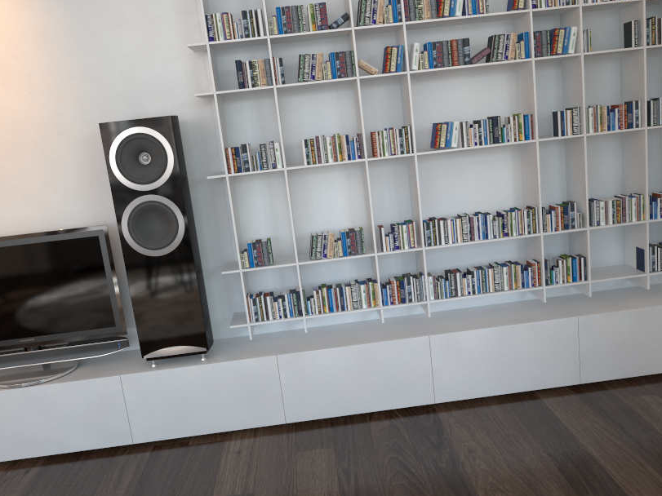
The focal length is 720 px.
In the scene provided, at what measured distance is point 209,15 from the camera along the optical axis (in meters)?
2.89

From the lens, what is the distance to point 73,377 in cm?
301

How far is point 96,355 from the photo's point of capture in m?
3.11

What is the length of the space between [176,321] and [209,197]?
585 millimetres

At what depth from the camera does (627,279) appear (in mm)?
3341

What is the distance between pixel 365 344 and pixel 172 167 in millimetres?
1050

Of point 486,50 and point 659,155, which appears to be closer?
point 486,50

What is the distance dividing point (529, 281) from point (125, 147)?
69.6 inches

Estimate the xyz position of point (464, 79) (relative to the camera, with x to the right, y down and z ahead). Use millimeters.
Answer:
(586, -735, 3180)

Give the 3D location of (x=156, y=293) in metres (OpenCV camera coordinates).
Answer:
(-0.71, 0.18, 2.94)

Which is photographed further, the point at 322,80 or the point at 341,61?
the point at 322,80

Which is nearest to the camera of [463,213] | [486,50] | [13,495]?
[13,495]

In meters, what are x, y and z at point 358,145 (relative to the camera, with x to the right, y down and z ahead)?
(0.11, -0.42, 2.99)

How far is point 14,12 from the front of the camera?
10.0 ft

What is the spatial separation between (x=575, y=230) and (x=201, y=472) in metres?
1.84

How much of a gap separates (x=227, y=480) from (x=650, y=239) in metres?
2.20

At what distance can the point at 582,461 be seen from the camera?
8.04 ft

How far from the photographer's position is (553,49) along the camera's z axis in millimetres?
2971

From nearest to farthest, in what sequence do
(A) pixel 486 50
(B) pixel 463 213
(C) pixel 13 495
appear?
(C) pixel 13 495
(A) pixel 486 50
(B) pixel 463 213

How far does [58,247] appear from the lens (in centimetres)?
302

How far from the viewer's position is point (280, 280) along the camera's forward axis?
329cm

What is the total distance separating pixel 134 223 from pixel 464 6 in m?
1.58

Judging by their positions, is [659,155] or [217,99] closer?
[217,99]
